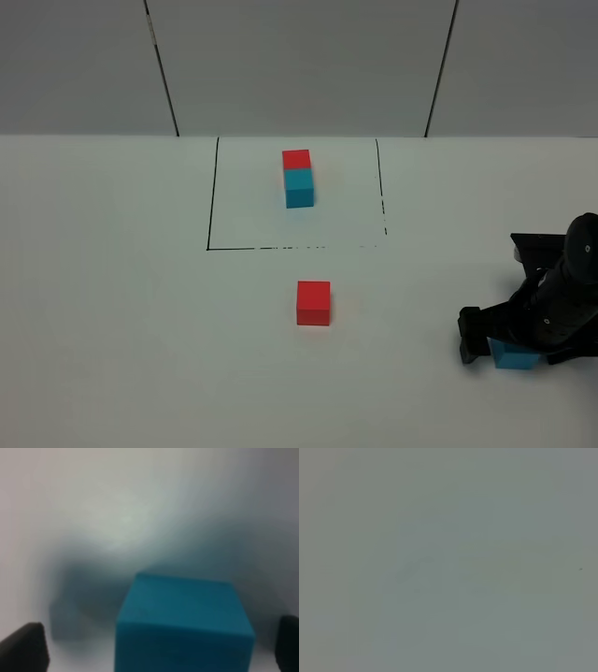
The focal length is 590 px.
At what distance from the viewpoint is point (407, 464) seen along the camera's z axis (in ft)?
1.516

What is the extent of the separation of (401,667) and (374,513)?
12.9 cm

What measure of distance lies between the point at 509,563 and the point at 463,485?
0.263 feet

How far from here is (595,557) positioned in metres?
0.408

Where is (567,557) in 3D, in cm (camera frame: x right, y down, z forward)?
(8.3, -0.2, 40.7)

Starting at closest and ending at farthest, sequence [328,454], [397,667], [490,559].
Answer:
1. [397,667]
2. [490,559]
3. [328,454]

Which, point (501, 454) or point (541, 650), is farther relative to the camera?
point (501, 454)

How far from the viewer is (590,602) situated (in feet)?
1.261

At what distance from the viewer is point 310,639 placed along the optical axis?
0.363m

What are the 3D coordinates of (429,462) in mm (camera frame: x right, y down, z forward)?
(-15, -76, 464)

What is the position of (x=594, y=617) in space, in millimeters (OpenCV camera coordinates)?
(95, 37, 377)

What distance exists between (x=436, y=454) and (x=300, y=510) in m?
0.116

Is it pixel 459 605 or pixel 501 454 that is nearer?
pixel 459 605

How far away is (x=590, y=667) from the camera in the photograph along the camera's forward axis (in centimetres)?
35.4

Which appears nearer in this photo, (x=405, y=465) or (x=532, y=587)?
(x=532, y=587)

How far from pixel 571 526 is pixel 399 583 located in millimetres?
133

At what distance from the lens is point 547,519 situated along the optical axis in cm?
42.9

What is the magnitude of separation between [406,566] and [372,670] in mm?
81

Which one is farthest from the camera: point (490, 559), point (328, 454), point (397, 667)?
point (328, 454)

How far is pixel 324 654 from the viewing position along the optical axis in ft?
1.171

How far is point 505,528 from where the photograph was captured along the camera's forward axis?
1.389ft

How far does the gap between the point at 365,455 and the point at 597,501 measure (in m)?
0.183

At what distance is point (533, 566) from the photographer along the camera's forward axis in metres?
0.403
